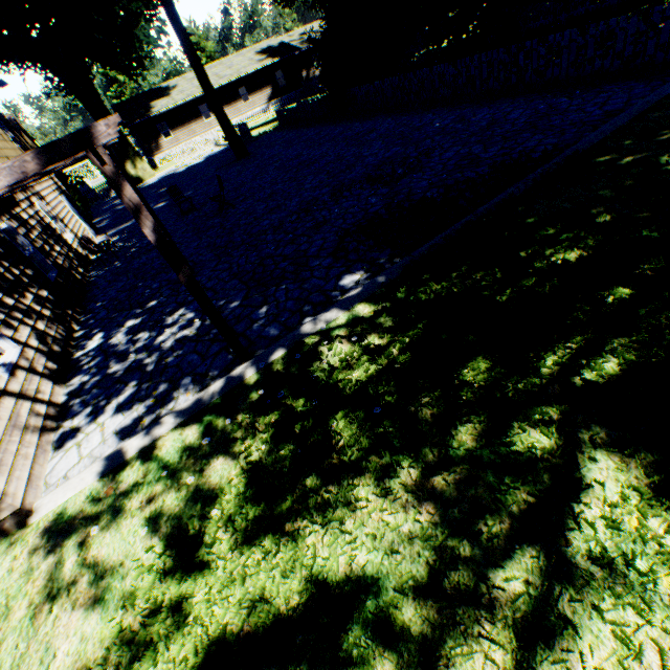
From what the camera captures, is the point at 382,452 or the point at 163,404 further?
the point at 163,404

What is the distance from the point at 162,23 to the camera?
95.5 feet

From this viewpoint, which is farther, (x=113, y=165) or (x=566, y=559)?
(x=113, y=165)

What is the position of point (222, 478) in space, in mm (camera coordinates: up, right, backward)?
(-1564, -1223, -3641)

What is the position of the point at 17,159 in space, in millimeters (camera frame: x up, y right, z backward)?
(1576, -2856, -3012)

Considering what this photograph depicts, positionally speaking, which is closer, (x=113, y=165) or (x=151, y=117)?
(x=113, y=165)

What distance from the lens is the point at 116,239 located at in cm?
1548

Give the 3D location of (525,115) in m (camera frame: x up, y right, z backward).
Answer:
(5.95, 5.16, -9.09)

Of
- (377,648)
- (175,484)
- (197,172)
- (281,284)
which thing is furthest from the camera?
(197,172)

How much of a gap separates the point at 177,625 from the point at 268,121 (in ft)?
130

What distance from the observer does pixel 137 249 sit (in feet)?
41.4

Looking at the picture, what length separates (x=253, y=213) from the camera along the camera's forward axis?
10984 mm

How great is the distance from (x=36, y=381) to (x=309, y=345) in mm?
4895

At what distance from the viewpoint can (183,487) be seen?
147 inches

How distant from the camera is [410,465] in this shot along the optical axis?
3.01 metres

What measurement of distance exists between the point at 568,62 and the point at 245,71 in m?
38.8

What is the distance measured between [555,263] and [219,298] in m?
5.93

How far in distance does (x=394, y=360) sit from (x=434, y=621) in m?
2.39

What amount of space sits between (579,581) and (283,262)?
6616 millimetres

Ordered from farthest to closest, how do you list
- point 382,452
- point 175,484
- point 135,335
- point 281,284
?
point 135,335
point 281,284
point 175,484
point 382,452

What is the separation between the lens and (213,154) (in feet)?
94.7

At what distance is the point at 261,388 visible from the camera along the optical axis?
177 inches

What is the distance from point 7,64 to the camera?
21.4m
